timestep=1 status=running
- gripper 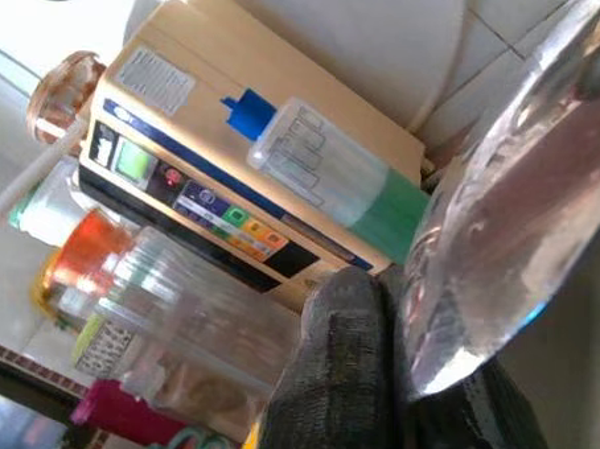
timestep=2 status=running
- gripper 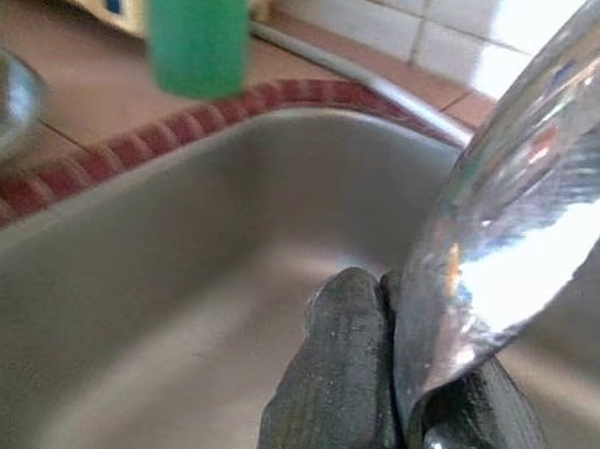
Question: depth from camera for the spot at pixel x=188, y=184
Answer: 322 millimeters

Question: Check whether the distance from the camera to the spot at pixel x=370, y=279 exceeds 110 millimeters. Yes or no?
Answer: no

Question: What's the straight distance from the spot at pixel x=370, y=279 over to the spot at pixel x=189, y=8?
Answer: 261 millimeters

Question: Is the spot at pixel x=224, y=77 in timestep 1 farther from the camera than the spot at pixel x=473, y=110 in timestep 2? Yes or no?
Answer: yes

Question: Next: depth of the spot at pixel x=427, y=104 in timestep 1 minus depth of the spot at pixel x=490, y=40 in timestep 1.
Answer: 66 millimeters

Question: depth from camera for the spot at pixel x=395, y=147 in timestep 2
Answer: 357 millimeters

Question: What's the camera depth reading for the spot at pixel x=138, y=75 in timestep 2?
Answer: 341 millimeters

